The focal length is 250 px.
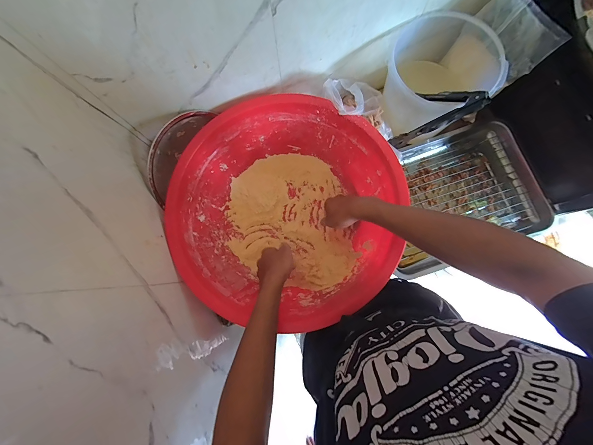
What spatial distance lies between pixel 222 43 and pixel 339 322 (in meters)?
0.480

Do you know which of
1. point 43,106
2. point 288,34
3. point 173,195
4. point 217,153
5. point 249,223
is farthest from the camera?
point 249,223

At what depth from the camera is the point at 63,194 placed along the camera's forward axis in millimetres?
293

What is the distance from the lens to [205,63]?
1.379ft

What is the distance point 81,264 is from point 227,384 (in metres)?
0.213

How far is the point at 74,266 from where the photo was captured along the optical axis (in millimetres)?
270

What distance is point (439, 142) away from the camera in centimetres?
62.4

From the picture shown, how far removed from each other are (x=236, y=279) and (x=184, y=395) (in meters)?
0.227

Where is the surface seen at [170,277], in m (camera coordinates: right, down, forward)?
(-0.217, 0.095, 0.437)

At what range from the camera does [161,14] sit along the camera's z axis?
1.087 feet

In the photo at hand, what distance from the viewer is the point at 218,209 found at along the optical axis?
1.977 feet

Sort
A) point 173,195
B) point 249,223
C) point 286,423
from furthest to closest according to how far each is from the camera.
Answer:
point 286,423 > point 249,223 > point 173,195

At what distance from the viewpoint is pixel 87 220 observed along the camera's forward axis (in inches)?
12.32

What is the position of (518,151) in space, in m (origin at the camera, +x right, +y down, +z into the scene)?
(0.516, -0.166, 0.592)

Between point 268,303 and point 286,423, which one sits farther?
point 286,423

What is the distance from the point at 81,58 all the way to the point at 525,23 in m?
0.720

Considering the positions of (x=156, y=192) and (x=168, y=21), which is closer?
(x=168, y=21)

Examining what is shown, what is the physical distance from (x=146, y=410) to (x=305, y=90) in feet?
2.011

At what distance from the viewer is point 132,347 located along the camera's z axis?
0.996 feet

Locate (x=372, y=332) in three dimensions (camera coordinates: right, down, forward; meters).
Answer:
(0.110, 0.159, 0.368)

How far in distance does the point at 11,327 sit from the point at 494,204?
0.811 meters

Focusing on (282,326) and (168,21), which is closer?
(168,21)

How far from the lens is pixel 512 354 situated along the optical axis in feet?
0.746
